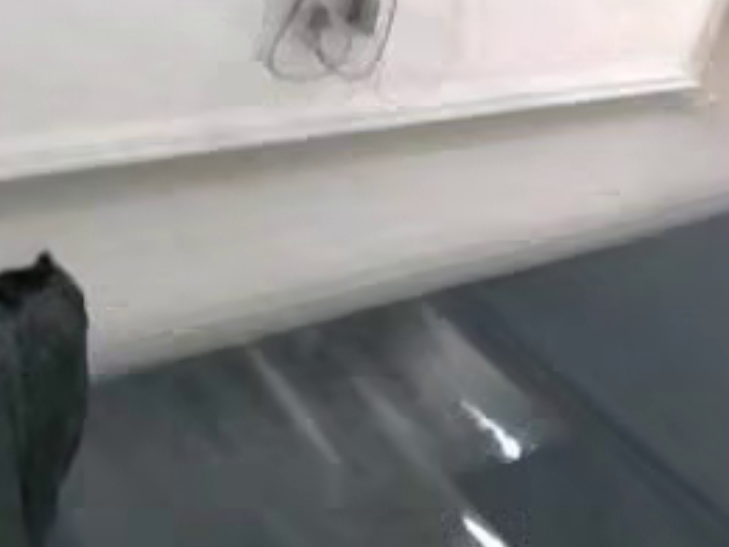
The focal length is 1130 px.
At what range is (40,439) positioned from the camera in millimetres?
92

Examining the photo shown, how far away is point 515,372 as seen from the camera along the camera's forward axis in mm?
361

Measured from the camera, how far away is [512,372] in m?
0.360

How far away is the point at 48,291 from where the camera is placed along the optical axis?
9.6 centimetres

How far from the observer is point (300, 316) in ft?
1.180

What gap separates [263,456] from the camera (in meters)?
0.303
